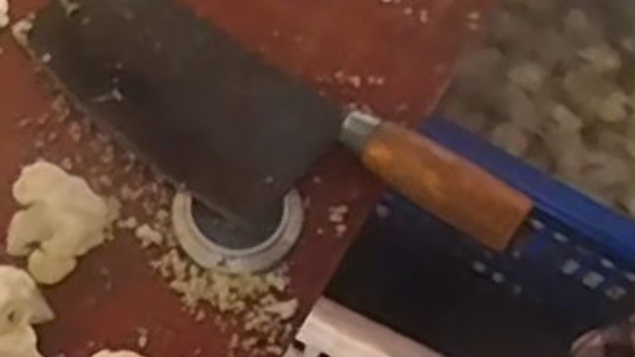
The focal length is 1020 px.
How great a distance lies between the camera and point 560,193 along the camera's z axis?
0.606 m

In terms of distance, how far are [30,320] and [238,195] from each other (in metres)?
0.115

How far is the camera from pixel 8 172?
0.503 m

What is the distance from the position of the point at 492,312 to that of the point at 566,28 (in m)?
0.277

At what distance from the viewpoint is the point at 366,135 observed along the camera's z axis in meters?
0.515

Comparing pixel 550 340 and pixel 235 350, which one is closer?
pixel 235 350

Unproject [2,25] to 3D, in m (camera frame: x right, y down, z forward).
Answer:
(-0.170, -0.083, 0.538)

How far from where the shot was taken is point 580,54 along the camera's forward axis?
0.869 metres

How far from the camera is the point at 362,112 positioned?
52.9 cm

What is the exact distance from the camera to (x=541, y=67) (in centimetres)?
86.9

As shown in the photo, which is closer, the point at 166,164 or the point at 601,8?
the point at 166,164

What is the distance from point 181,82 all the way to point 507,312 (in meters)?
0.365

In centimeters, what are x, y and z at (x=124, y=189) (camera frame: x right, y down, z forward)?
(-9.7, 0.6, 50.5)

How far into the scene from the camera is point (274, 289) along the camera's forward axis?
489 mm

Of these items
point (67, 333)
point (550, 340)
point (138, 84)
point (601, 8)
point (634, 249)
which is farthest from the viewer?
point (601, 8)

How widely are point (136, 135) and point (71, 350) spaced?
0.113 metres

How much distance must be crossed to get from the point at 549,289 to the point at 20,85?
40.6 centimetres

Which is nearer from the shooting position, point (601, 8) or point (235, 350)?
point (235, 350)

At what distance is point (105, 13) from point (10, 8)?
0.172ft

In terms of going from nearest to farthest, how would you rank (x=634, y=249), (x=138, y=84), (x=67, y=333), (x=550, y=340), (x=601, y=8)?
(x=67, y=333)
(x=138, y=84)
(x=634, y=249)
(x=550, y=340)
(x=601, y=8)

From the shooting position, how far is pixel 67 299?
0.476 m

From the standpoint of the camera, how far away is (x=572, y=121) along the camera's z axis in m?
0.793

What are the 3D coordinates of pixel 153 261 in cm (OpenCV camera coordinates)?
(-8.0, 4.1, 49.1)
